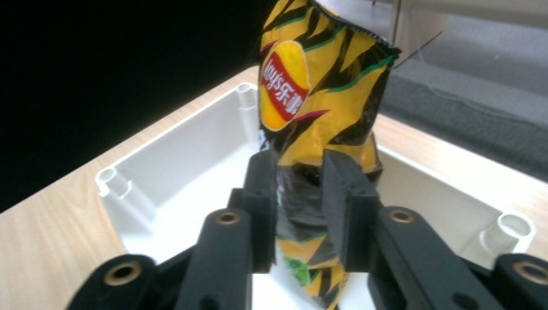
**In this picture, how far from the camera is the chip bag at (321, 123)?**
13.4 centimeters

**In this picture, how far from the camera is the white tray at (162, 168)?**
30.4 centimeters

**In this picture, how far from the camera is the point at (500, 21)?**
114.3 centimeters

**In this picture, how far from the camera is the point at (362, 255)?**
7.9 centimeters

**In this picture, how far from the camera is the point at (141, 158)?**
28.2 centimeters

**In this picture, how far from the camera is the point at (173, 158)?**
30.8 centimeters

